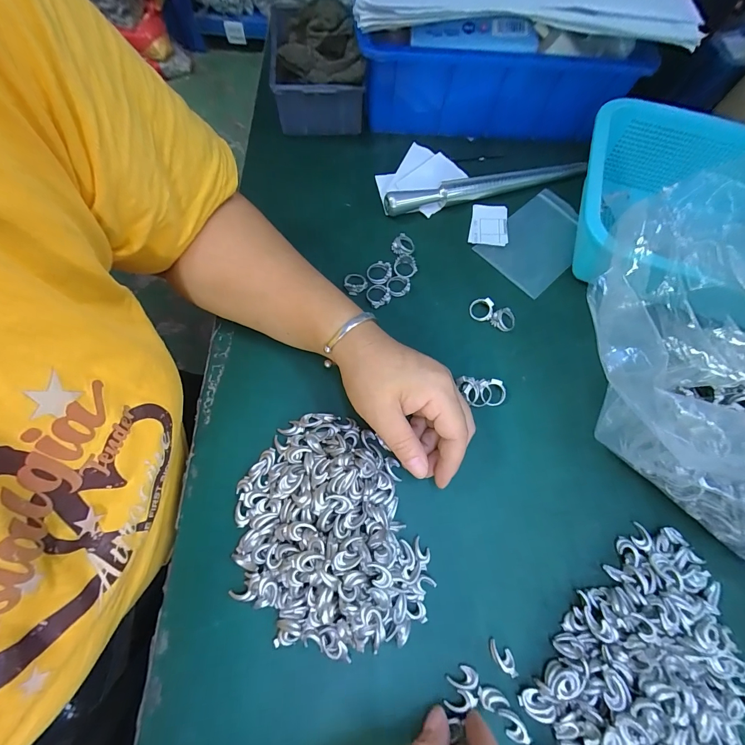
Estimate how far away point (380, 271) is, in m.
0.331
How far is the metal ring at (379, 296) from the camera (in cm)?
32.6
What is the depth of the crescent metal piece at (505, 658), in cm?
23.3
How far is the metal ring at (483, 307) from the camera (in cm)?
32.4
